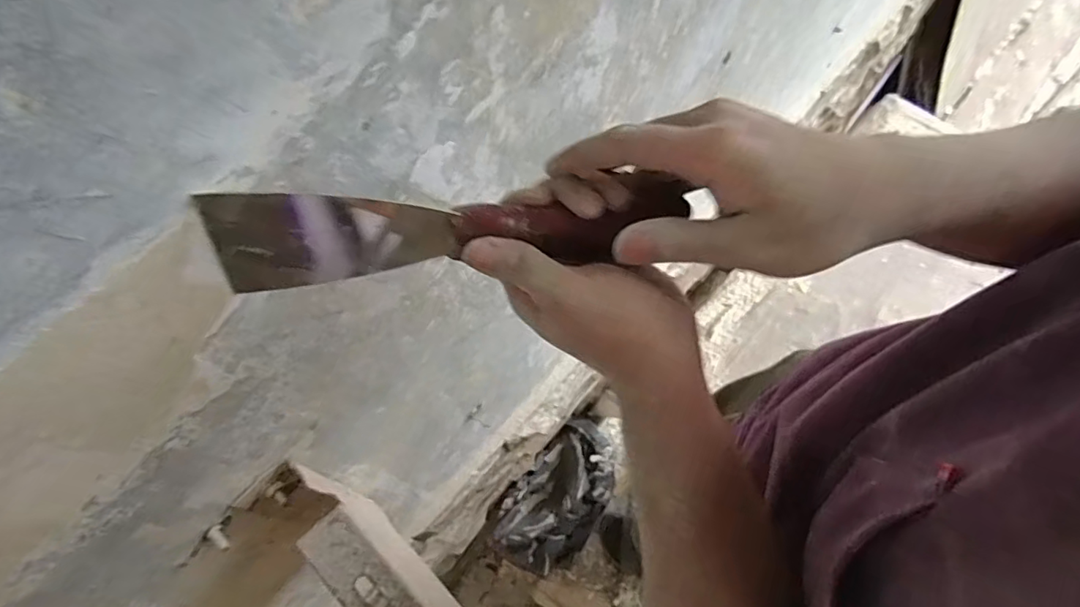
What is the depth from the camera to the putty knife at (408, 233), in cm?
24.0
